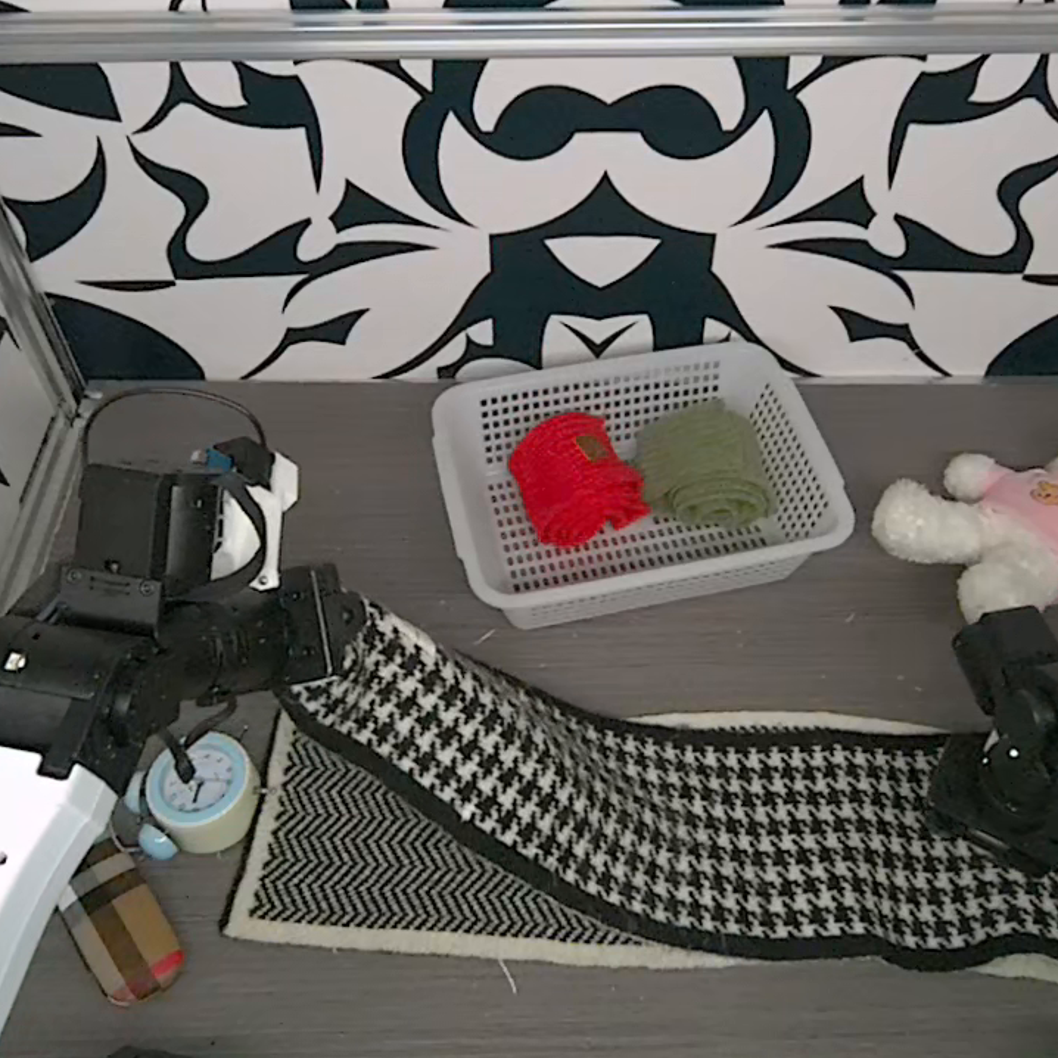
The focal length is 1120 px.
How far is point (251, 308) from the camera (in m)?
1.185
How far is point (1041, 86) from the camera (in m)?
1.003
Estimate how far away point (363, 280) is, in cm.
116.0
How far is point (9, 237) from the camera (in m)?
1.096
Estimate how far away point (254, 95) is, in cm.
100.2
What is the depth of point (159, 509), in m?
0.531
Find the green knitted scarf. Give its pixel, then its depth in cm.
(706, 464), 106.1 cm
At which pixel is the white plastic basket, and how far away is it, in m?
(659, 557), 1.077 m
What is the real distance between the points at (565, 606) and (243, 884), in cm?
34.3
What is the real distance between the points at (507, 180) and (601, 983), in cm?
71.3
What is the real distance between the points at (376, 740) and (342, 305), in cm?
57.4
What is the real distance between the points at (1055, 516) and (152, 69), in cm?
89.4
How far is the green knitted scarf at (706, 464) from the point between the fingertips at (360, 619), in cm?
44.2
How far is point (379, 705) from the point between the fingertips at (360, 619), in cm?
6.6
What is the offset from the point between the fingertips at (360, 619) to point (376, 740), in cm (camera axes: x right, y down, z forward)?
0.6, 8.6, 3.2
